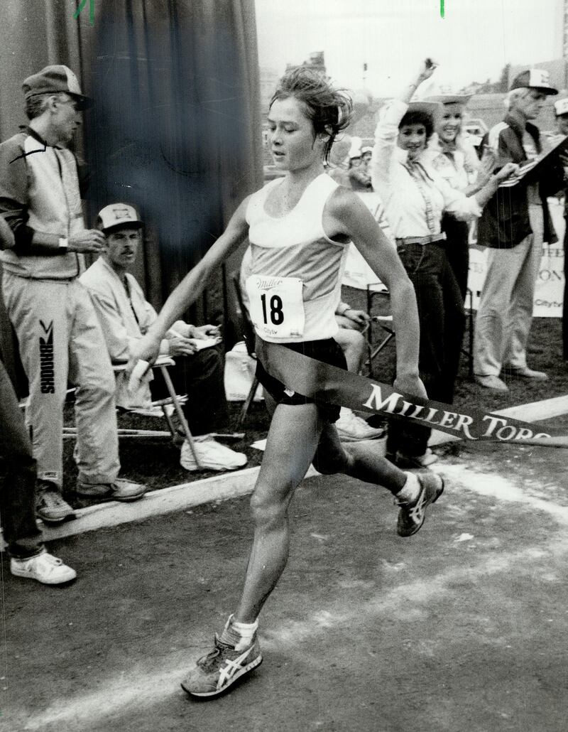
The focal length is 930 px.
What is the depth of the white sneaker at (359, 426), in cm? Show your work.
Edge pixels: (340, 411), (382, 437)
Real span parallel to the image plane ≈ 31.8 cm
Span in the image = √((382 − 340)² + (437 − 411)²) = 49 px
Depth = focal length × real span / span in the image = 930 × 31.8 / 49 = 603.6 cm
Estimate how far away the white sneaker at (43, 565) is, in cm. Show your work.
Edge pixels: (11, 558), (77, 576)
Real span parallel to the image plane ≈ 29.2 cm
Span in the image = √((77 − 11)² + (576 − 558)²) = 68 px
Depth = focal length × real span / span in the image = 930 × 29.2 / 68 = 399.4 cm
